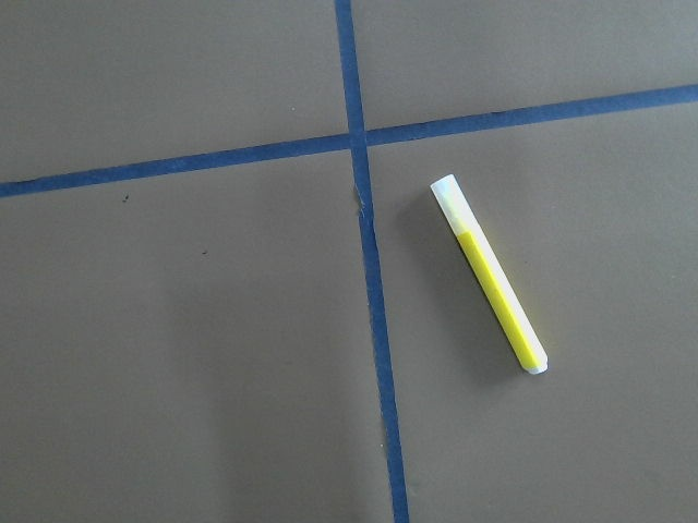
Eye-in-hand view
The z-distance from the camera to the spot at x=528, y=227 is 0.314 m.
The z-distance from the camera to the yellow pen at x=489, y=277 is 0.307 m.
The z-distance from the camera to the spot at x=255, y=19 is 0.325 m.
